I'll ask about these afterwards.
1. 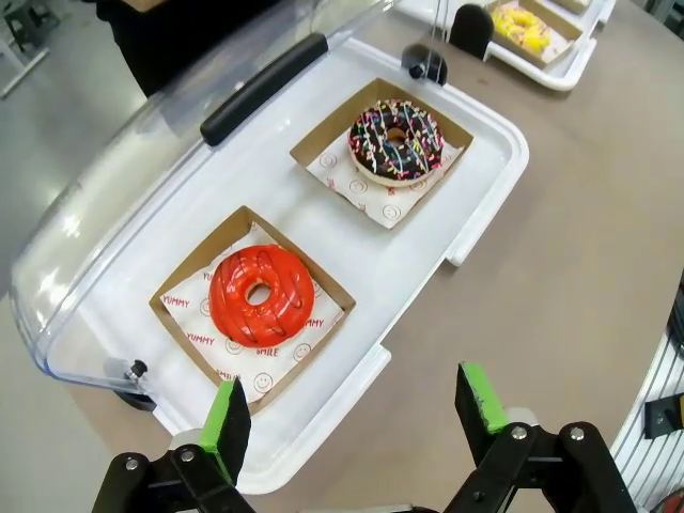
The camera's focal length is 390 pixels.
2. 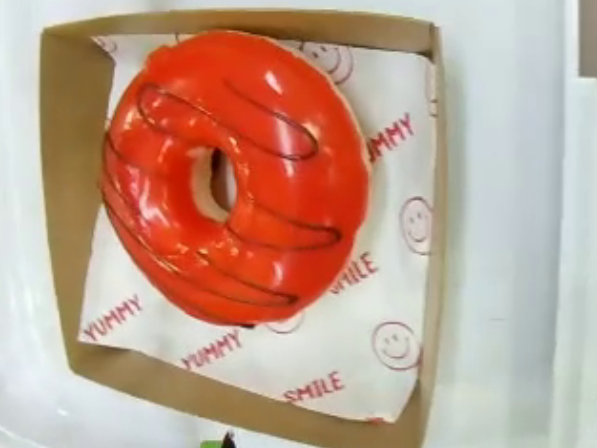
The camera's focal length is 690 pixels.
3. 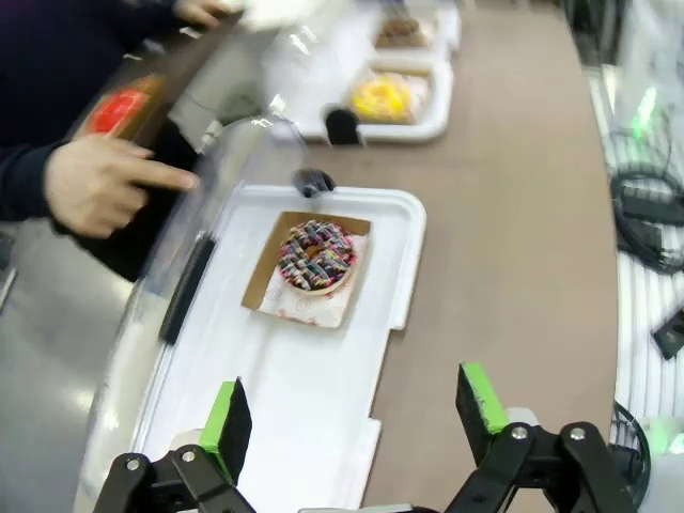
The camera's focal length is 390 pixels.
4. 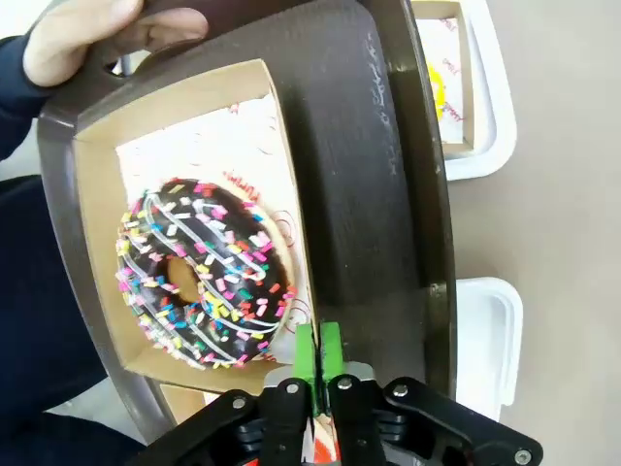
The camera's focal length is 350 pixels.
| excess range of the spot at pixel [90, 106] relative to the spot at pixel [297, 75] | 5.7 cm. |
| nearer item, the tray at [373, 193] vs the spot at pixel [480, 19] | The tray at [373, 193]. |
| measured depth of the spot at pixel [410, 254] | 16.0 cm. |
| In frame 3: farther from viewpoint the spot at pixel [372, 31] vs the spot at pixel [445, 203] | The spot at pixel [372, 31]. |
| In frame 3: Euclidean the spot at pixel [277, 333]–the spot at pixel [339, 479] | 18.7 cm. |
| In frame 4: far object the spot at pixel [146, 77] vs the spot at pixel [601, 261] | The spot at pixel [601, 261]. |
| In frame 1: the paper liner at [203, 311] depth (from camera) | 34.7 cm. |
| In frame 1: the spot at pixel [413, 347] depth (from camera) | 33.9 cm. |
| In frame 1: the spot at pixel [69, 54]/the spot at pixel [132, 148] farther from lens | The spot at pixel [69, 54]. |
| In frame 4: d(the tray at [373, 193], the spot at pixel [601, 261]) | 32.9 cm. |
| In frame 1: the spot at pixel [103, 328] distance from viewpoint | 33.8 cm. |
